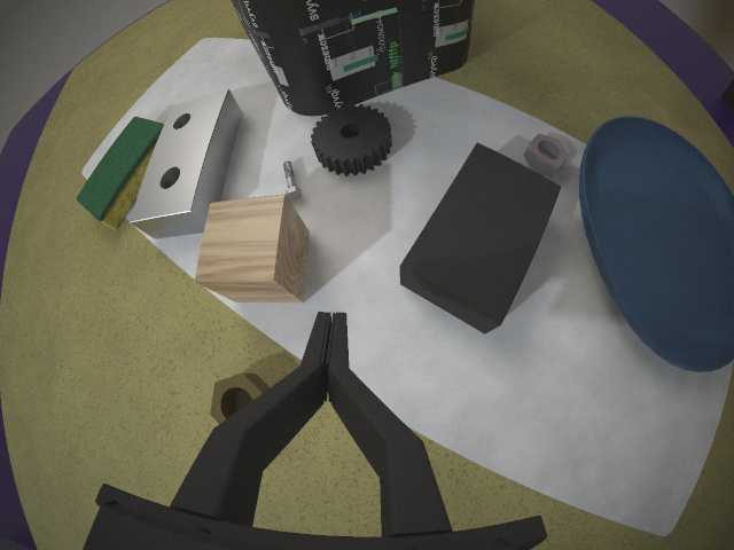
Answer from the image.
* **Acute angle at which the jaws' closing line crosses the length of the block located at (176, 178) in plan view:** 89 degrees
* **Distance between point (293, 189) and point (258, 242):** 62 millimeters
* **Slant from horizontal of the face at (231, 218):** 0 degrees
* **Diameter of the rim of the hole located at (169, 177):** 18 millimeters
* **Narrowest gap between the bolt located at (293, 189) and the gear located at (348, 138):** 18 millimeters
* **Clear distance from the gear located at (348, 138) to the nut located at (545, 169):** 92 millimeters
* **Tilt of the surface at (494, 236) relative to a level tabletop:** 0 degrees
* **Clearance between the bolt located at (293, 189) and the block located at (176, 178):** 48 millimeters
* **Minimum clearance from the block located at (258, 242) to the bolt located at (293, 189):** 22 millimeters
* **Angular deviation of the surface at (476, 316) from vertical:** 1 degree
